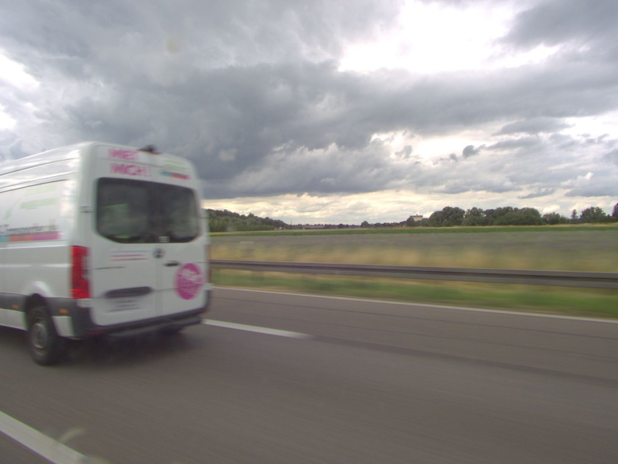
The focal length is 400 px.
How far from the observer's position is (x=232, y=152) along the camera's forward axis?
17.5ft

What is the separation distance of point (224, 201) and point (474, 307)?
18.8 feet

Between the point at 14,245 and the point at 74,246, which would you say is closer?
the point at 74,246

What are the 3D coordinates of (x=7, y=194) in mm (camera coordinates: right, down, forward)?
(-4200, -508, 5770)

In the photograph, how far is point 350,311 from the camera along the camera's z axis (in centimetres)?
810

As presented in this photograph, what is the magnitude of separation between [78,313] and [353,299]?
628 centimetres

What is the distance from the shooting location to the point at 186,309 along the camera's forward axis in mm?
4407

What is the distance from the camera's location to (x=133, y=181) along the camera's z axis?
411cm

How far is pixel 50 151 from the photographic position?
5.27 m

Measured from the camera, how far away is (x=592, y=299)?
30.4 ft

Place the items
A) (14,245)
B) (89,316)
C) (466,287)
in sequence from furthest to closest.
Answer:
1. (466,287)
2. (14,245)
3. (89,316)

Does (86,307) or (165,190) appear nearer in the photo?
(86,307)

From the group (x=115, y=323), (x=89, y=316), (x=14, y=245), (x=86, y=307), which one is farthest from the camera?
(x=14, y=245)

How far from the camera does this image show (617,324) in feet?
21.7

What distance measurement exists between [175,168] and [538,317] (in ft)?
22.0

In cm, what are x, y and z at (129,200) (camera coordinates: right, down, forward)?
(-179, -30, 409)

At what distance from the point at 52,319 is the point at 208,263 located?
1.94 meters

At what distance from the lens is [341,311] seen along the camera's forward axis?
811 centimetres

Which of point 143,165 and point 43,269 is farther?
point 43,269

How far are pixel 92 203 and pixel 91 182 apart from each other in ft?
0.80

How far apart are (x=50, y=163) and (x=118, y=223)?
1812mm

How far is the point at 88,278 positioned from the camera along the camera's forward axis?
14.3 ft

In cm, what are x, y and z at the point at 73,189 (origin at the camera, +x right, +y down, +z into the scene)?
(-270, -47, 473)
